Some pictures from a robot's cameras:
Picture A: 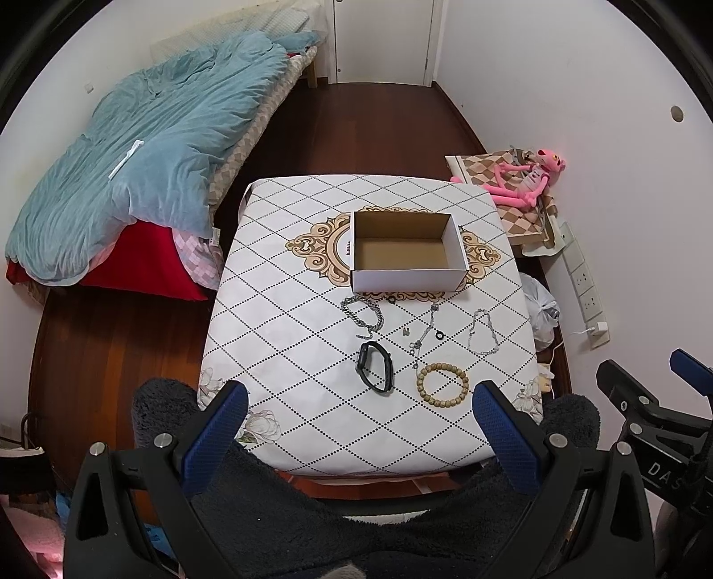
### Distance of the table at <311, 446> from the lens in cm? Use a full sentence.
The table at <311, 446> has a depth from the camera of 35.2 cm.

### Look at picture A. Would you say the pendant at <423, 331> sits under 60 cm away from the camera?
yes

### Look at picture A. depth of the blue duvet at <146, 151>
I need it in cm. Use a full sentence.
In camera coordinates, the blue duvet at <146, 151> has a depth of 42.0 cm.

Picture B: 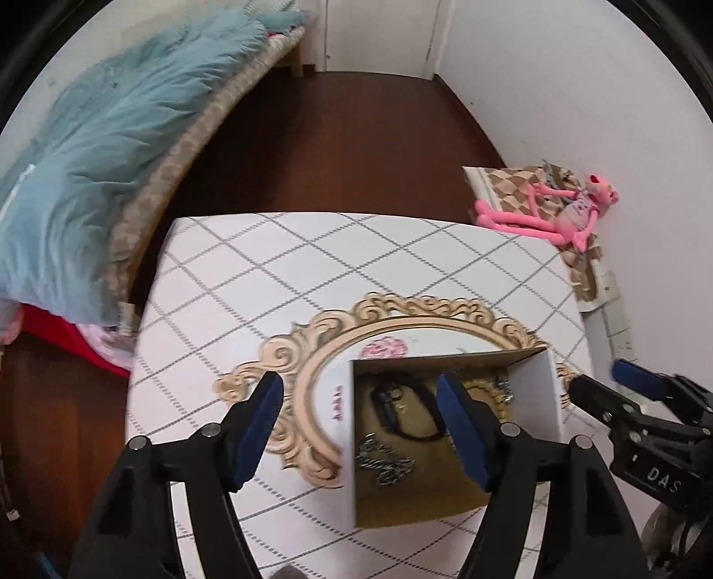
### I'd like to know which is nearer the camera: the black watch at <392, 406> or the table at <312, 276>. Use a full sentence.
Comparing the black watch at <392, 406> and the table at <312, 276>, the smaller distance from the camera belongs to the black watch.

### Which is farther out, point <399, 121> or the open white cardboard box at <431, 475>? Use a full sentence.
Measured from the camera, the farther of point <399, 121> and the open white cardboard box at <431, 475> is point <399, 121>.

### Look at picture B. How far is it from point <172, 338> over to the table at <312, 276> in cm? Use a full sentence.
The direct distance between point <172, 338> and the table at <312, 276> works out to 17.3 cm.

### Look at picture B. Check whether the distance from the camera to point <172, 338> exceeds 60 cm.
no

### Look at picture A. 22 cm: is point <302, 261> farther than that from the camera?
yes

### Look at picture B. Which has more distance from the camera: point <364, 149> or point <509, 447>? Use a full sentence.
Out of point <509, 447> and point <364, 149>, the one further from the camera is point <364, 149>.

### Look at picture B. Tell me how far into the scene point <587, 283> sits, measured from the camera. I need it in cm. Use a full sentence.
Relative to the camera, point <587, 283> sits at a depth of 59.9 cm.

